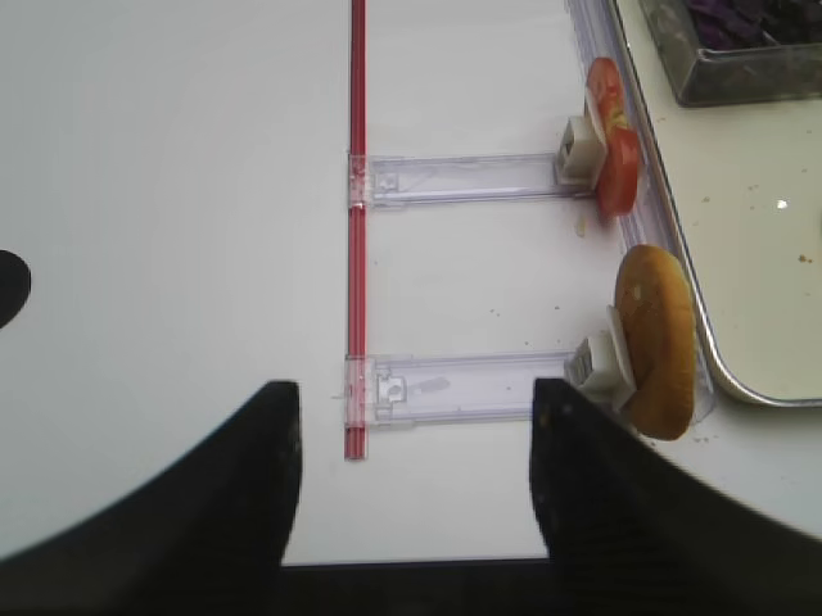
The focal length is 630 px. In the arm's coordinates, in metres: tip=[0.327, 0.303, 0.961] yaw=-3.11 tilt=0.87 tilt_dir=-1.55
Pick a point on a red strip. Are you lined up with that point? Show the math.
Red strip: pixel (355, 413)
Spot straight below the gripper: (407, 539)
Error right in the image ~ -0.027 m
Error up in the image ~ 0.062 m
Image right, in the arm's axes = (cos(yaw), sin(yaw)) = (cos(-3.11), sin(-3.11)) = (-1.000, -0.032)
Image up, in the arm's axes = (-sin(yaw), cos(yaw)) = (0.032, -1.000)
Move = error right * image right + error up * image up = -0.027 * (-1.000, -0.032) + 0.062 * (0.032, -1.000) = (0.029, -0.061) m
Target = tip + move = (0.327, 0.303) + (0.029, -0.061) = (0.356, 0.242) m
Distance to move = sqrt(0.029**2 + (-0.061)**2) = 0.068 m
Lined up (within 0.02 m)? 0.068 >= 0.02, so no
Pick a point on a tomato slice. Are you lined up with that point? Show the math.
Tomato slice: pixel (618, 180)
Spot straight below the gripper: (407, 539)
Error right in the image ~ 0.115 m
Error up in the image ~ 0.175 m
Image right, in the arm's axes = (cos(yaw), sin(yaw)) = (cos(-3.11), sin(-3.11)) = (-1.000, -0.032)
Image up, in the arm's axes = (-sin(yaw), cos(yaw)) = (0.032, -1.000)
Move = error right * image right + error up * image up = 0.115 * (-1.000, -0.032) + 0.175 * (0.032, -1.000) = (-0.109, -0.179) m
Target = tip + move = (0.327, 0.303) + (-0.109, -0.179) = (0.218, 0.124) m
Distance to move = sqrt((-0.109)**2 + (-0.179)**2) = 0.210 m
Lined up (within 0.02 m)? 0.210 >= 0.02, so no
